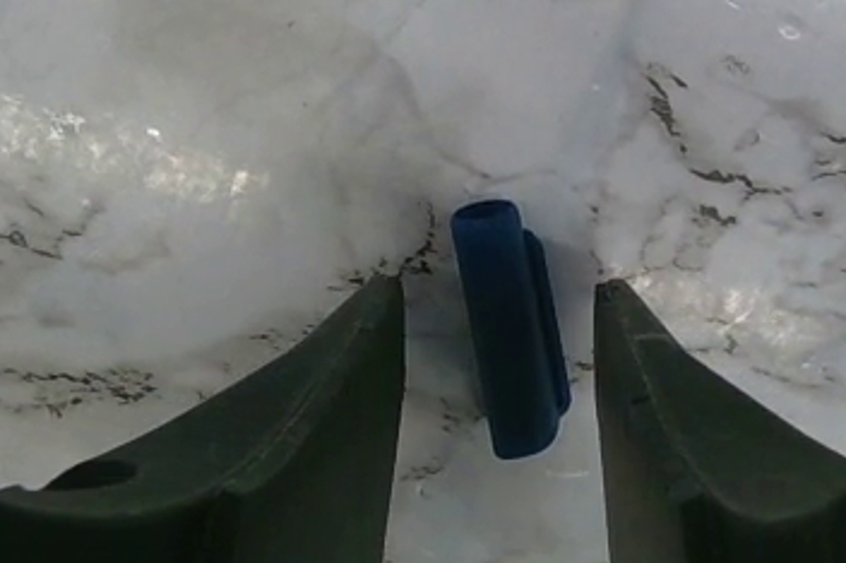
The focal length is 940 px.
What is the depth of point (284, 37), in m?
0.14
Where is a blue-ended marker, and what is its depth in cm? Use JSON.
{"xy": [503, 273], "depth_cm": 14.7}
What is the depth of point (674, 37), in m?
0.15
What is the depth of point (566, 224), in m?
0.16
